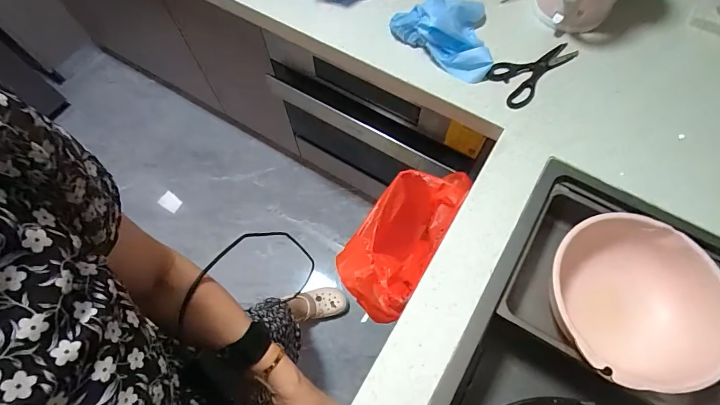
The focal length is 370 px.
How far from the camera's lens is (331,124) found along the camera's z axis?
101.8 centimetres

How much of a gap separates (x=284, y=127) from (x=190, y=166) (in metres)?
0.580

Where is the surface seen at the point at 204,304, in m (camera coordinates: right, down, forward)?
(-0.176, 0.115, 0.420)

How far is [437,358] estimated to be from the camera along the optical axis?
0.523 m

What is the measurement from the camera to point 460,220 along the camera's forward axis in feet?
2.038

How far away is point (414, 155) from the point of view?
93.0 centimetres

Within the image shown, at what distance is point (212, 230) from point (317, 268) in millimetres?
470

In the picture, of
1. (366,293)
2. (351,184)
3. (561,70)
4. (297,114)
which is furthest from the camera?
(351,184)

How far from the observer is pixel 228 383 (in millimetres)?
409

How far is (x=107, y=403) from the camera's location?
20.8cm

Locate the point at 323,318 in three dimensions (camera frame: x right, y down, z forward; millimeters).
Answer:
(-127, 403, 1287)

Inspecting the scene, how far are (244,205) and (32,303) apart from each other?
1414 millimetres

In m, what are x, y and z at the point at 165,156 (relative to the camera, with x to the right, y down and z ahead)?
(-0.861, -0.206, 1.646)

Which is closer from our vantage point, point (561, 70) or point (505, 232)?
point (505, 232)

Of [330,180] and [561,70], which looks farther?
[330,180]

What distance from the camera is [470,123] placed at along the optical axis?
29.90 inches

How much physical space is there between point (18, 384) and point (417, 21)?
0.807 meters

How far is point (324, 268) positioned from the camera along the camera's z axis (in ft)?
4.908

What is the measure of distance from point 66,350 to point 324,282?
4.307 ft

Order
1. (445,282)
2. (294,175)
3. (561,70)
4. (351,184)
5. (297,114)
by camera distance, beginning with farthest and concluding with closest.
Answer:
(294,175) → (351,184) → (297,114) → (561,70) → (445,282)

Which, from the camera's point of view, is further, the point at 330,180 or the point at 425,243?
the point at 330,180

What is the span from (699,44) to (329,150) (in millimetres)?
972

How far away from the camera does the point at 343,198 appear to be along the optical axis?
1550mm
